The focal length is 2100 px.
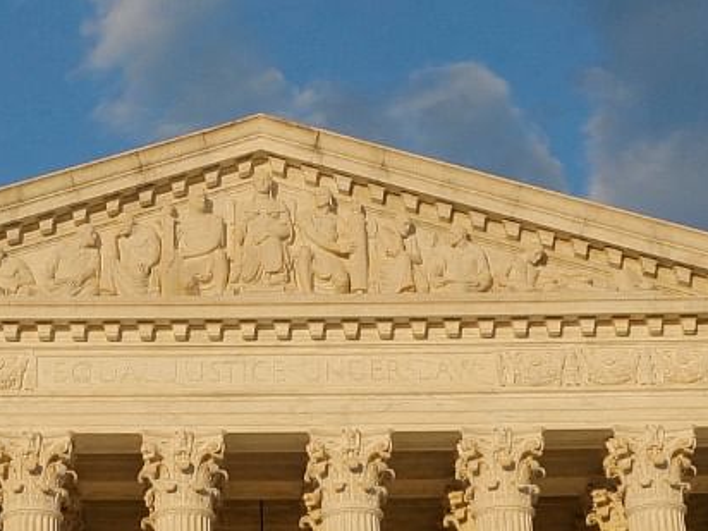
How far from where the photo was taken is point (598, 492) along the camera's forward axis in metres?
32.5

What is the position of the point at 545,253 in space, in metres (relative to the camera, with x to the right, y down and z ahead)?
(2.90, -0.18, 31.71)

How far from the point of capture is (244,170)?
32.0 m

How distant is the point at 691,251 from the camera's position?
103 ft

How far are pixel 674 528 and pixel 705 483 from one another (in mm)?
2904

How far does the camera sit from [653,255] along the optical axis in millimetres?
31339

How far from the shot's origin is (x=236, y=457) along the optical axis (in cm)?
3178

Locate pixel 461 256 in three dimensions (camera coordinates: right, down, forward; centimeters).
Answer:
(163, -13, 3172)

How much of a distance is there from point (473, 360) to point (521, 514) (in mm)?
2418

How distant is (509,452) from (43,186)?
7982 millimetres

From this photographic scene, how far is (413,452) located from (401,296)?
241 cm

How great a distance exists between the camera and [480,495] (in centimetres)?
3057

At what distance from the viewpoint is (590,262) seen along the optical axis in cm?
3166

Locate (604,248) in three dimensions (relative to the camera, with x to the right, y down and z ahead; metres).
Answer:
(3.77, -0.26, 31.58)

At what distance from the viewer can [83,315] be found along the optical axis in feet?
102

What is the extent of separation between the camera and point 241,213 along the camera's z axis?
1254 inches

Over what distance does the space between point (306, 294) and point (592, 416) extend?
180 inches

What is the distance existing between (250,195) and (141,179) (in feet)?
5.46
